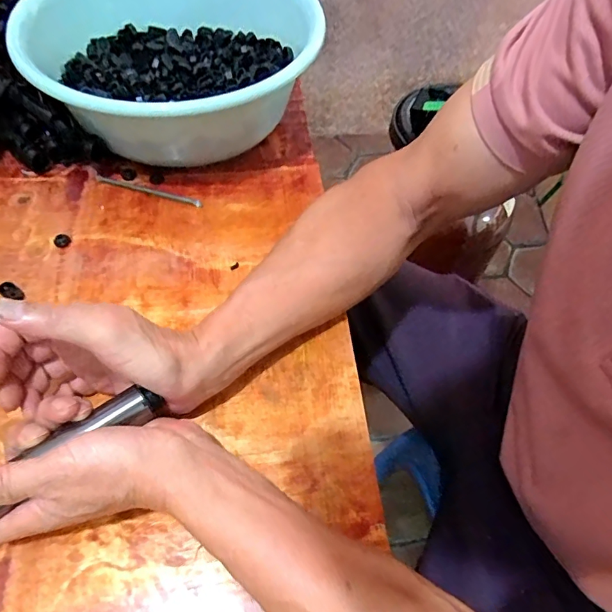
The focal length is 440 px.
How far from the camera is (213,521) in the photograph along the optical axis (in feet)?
0.744

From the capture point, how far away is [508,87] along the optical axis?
300 mm

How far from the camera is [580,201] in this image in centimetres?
27.8

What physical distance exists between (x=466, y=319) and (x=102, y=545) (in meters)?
0.440

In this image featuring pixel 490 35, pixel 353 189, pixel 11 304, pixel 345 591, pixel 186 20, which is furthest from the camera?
pixel 490 35

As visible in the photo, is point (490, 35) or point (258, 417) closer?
point (258, 417)

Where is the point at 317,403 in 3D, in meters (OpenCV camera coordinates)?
(0.008, 0.079, 0.339)

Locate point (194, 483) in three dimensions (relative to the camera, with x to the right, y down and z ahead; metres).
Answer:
(-0.065, 0.103, 0.237)

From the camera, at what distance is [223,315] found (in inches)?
12.28

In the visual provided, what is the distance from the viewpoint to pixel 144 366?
26.1cm

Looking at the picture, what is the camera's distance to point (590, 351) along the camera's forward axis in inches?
10.68

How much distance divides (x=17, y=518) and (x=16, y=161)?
394mm

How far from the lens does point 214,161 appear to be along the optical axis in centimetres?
49.3

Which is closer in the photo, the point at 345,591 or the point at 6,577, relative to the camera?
the point at 345,591

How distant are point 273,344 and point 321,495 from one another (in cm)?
11.7

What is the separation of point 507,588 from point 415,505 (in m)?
0.543

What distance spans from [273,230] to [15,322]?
0.262 m

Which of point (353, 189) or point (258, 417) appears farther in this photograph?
point (353, 189)

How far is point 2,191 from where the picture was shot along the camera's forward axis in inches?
17.84

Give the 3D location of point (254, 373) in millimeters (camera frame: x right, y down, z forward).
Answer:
(-43, 57, 350)

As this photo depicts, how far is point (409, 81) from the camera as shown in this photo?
1867 millimetres

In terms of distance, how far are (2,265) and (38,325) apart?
0.676ft

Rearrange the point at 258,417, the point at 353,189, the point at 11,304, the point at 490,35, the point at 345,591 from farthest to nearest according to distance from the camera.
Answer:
the point at 490,35 > the point at 353,189 > the point at 258,417 > the point at 11,304 > the point at 345,591
